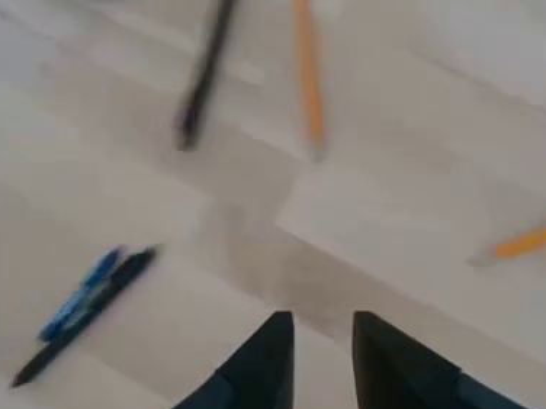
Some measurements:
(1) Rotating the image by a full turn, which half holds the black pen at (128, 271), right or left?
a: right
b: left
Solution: b
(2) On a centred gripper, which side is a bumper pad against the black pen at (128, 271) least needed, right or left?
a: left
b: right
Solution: b
